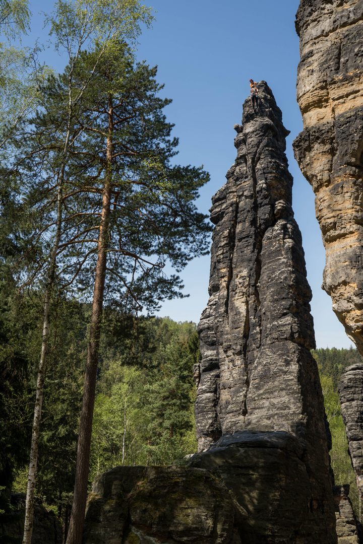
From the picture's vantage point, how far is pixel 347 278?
19.1 ft

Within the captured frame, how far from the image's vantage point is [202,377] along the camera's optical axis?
25141 millimetres

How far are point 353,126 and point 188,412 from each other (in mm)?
29558

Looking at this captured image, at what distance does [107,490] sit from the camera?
8.48 metres

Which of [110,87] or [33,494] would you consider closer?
[33,494]

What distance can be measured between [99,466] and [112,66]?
2411cm

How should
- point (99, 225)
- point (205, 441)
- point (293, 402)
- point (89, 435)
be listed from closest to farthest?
1. point (89, 435)
2. point (99, 225)
3. point (293, 402)
4. point (205, 441)

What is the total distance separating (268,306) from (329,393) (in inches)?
1149

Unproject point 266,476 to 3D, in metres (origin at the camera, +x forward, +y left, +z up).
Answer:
(9.17, -1.79, -4.33)

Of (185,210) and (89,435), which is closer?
(89,435)

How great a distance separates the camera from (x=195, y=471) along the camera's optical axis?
8.35 metres

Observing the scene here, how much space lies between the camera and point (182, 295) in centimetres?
1539

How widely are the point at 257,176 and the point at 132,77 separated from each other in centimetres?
1226

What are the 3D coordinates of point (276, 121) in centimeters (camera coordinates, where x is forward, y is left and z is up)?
(2833, -617, 982)

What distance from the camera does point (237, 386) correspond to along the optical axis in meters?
22.5

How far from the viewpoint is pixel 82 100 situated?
13641mm

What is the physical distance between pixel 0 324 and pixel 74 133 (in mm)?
6517

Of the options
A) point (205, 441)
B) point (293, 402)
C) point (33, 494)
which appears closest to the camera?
point (33, 494)

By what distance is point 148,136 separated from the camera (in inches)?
623

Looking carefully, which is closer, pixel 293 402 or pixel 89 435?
pixel 89 435

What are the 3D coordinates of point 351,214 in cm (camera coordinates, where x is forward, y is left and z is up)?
(604, -236, 80)

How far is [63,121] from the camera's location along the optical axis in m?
13.9

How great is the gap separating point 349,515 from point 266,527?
1574 centimetres
